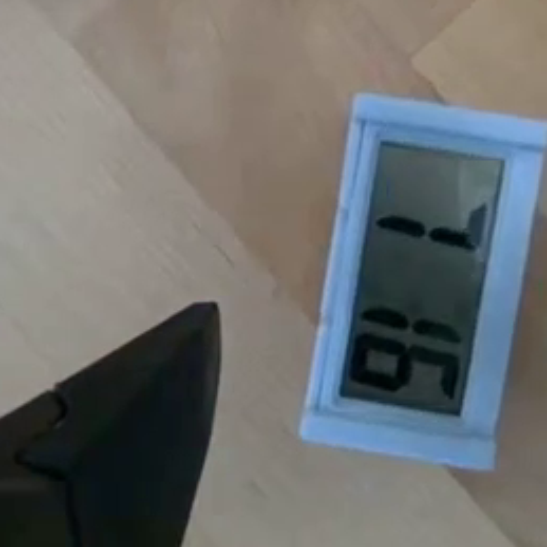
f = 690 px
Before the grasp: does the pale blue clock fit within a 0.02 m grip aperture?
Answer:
no
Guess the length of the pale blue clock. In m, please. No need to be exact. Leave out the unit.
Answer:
0.06
